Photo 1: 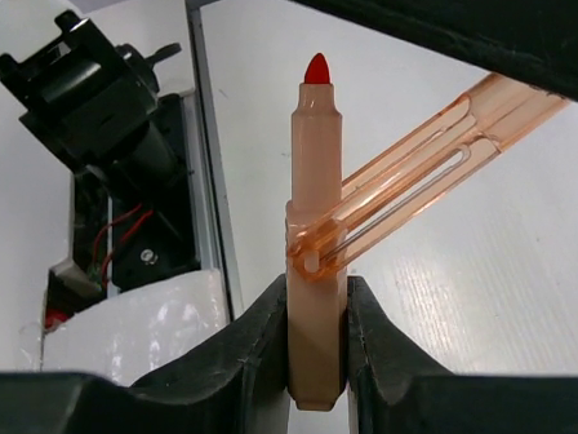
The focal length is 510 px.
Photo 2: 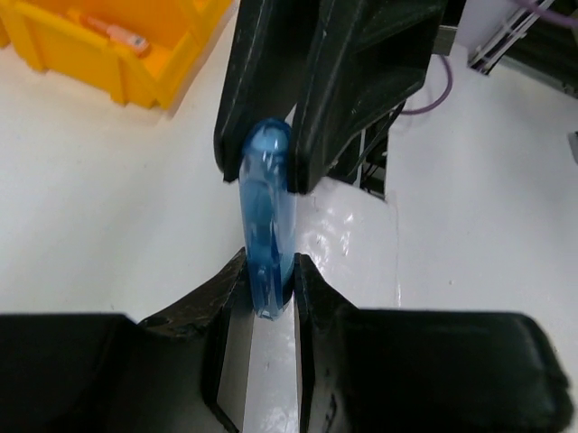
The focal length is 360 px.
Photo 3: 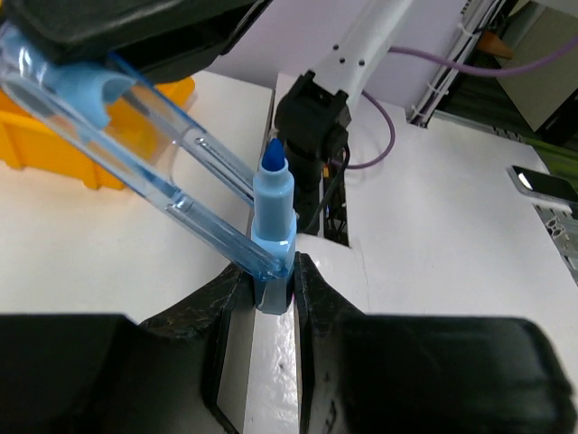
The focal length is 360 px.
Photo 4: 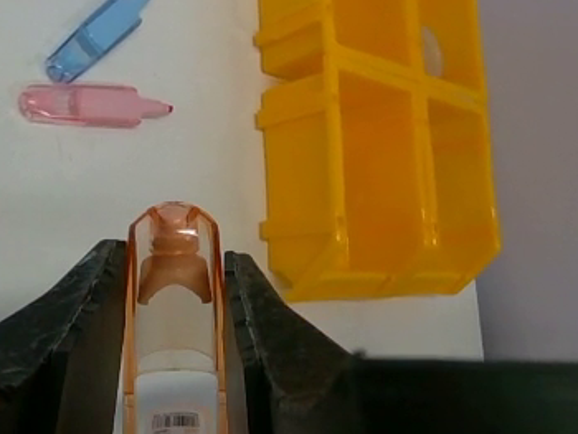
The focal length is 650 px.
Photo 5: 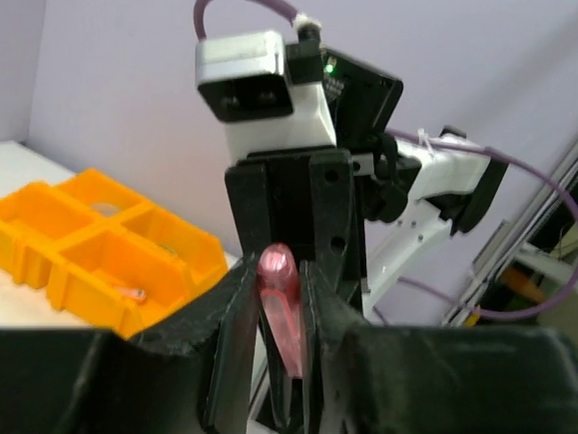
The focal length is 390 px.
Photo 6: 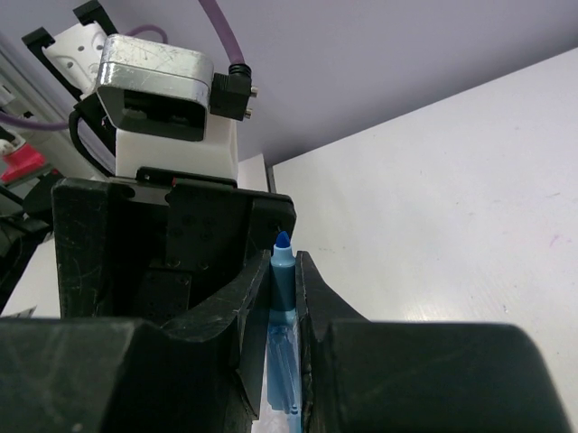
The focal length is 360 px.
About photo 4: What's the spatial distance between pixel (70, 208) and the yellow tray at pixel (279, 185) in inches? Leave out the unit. 6.9
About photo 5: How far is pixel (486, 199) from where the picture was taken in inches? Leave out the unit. 19.9
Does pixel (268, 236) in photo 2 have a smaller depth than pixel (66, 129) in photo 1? Yes
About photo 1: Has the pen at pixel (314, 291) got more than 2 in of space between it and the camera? Yes
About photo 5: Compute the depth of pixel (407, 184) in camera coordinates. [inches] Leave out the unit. 13.6
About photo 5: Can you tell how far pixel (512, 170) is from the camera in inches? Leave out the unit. 26.7
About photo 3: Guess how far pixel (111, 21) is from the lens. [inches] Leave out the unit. 2.6
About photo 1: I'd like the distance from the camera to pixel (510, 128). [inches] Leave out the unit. 3.8
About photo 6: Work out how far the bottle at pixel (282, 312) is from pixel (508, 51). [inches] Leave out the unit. 30.8
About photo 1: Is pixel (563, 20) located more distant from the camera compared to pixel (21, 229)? No
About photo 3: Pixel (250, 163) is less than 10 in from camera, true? No
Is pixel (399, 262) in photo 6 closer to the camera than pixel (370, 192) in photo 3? Yes
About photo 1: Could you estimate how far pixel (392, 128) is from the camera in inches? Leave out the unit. 16.7
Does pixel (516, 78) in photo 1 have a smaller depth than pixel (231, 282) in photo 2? Yes
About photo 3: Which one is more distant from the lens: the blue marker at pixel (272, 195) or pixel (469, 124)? pixel (469, 124)
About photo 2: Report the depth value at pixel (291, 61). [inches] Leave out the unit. 3.9
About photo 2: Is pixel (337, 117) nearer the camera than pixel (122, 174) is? Yes
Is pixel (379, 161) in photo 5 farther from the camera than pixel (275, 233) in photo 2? Yes
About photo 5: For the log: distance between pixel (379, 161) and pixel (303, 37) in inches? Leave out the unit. 6.1
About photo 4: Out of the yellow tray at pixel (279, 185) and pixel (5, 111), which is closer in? pixel (5, 111)
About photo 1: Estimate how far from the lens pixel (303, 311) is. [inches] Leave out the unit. 4.4
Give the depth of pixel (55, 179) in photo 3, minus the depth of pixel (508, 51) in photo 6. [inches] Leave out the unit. -10.8
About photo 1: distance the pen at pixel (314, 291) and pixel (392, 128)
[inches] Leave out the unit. 13.2
